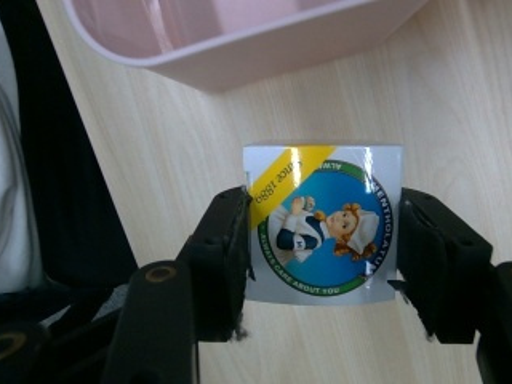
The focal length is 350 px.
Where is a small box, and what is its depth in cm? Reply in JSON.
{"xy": [325, 188], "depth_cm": 9.3}
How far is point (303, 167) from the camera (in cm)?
9.2
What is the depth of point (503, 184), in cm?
26.0
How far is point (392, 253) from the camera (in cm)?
9.5
